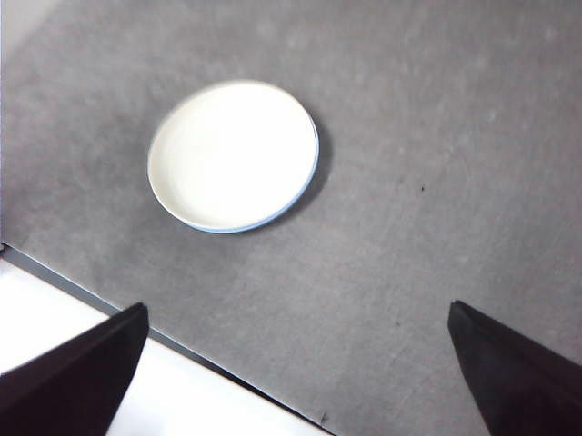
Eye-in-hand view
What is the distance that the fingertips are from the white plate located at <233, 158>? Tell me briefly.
Around 40.8 cm to the white plate.
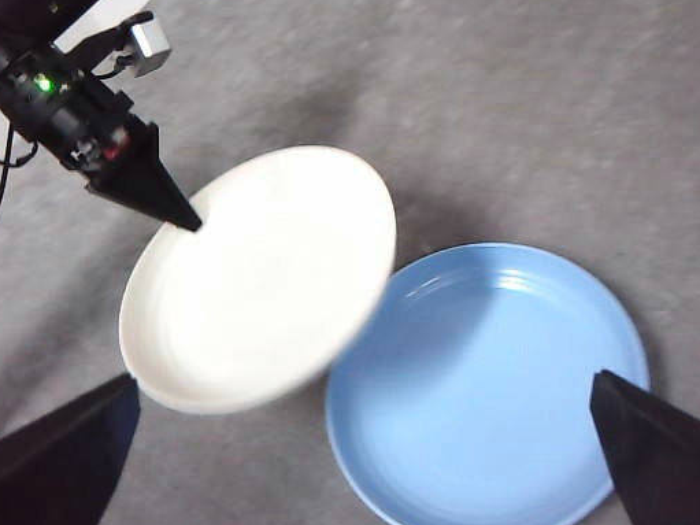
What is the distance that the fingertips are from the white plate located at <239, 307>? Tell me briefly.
Around 28.5 cm to the white plate located at <239, 307>.
